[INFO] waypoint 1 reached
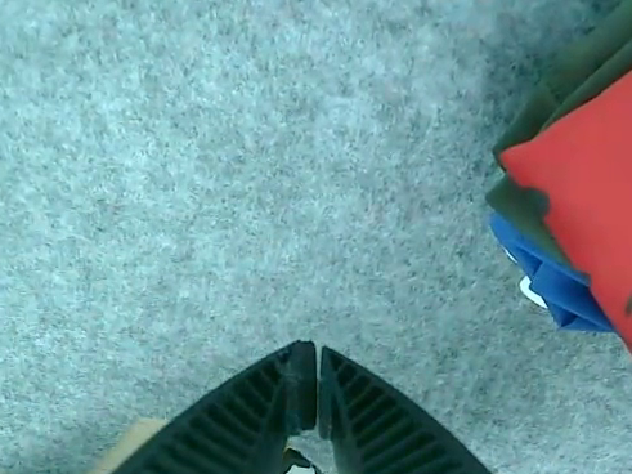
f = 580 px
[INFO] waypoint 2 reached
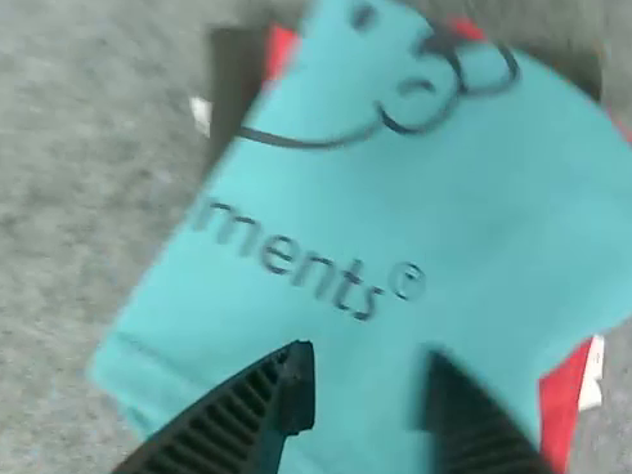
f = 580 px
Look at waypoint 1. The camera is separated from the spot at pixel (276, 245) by 21.5cm.
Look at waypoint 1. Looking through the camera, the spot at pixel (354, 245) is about 21.2cm away.
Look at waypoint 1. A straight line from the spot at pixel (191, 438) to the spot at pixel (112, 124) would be 13.5cm long.
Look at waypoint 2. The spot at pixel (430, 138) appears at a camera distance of 20.4cm.
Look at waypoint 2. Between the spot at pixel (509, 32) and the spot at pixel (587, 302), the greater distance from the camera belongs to the spot at pixel (509, 32).
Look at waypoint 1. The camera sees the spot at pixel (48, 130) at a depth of 20.5cm.
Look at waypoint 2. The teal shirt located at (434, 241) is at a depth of 20.0cm.
